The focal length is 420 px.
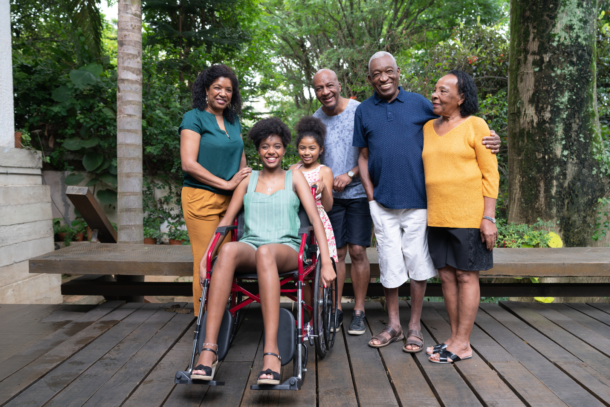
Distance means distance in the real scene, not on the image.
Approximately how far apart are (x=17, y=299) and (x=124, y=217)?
138 cm

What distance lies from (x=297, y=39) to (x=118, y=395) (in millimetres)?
11862

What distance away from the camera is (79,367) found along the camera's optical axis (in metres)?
2.25

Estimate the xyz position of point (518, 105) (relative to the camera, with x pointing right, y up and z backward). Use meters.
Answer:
(2.13, 0.98, -4.15)

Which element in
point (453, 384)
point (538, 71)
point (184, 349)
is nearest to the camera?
point (453, 384)

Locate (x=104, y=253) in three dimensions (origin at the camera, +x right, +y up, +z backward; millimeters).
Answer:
(-1547, -389, -3219)

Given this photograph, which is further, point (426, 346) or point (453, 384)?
point (426, 346)

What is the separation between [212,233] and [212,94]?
34.8 inches

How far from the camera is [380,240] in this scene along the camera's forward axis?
2658 millimetres

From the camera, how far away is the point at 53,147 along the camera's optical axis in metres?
6.23

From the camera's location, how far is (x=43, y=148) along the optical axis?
6199 millimetres

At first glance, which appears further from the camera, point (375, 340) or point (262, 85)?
point (262, 85)

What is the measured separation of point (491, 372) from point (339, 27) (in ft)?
32.2

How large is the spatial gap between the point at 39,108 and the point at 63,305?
12.1 feet

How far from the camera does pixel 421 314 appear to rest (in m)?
3.18

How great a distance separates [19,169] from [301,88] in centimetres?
968

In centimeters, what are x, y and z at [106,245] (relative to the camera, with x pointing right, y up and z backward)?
(-171, -36, -357)

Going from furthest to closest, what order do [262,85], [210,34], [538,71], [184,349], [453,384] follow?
[262,85] → [210,34] → [538,71] → [184,349] → [453,384]

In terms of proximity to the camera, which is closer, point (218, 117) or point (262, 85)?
point (218, 117)

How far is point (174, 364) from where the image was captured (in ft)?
7.62

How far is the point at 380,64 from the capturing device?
2.49 m

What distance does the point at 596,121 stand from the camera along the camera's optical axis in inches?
158

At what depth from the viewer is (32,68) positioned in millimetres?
5836
